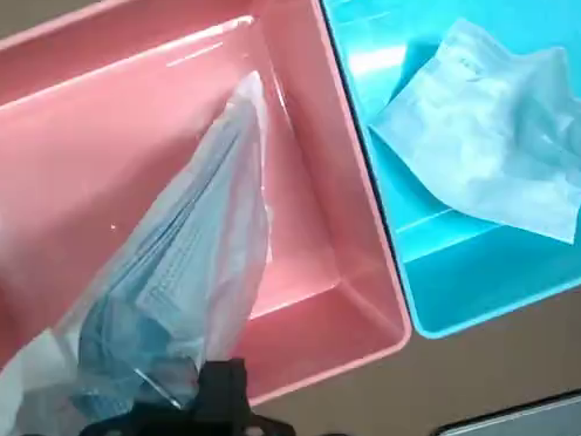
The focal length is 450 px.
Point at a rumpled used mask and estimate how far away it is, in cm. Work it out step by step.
Position in the image: (497, 155)
Edges: (464, 213), (510, 53)
Apparent span = √((510 - 464)² + (213 - 53)²) = 166 px
Actual span ≈ 11.7 cm
Distance from the camera = focal length × actual span / apparent span = 450 × 11.7 / 166 = 31.7 cm
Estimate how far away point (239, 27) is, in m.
0.321
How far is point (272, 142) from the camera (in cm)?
33.9
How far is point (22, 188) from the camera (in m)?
0.331
